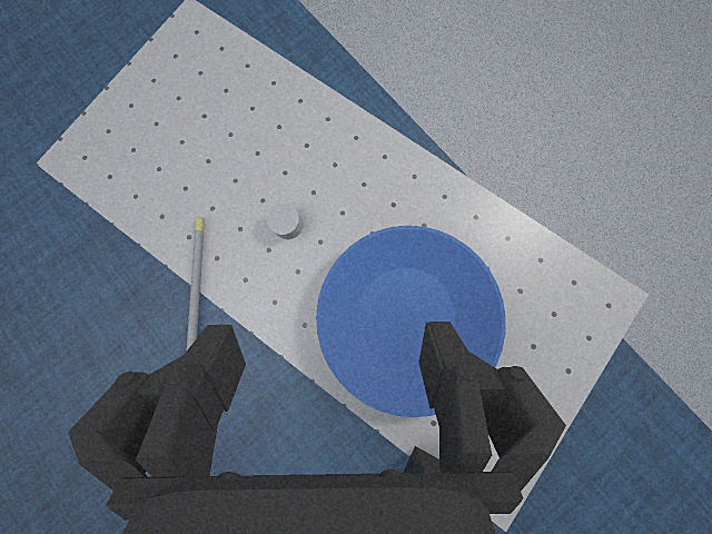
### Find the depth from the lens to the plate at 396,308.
22.8cm

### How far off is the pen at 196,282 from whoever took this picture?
23.3cm

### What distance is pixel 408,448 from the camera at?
21.8cm

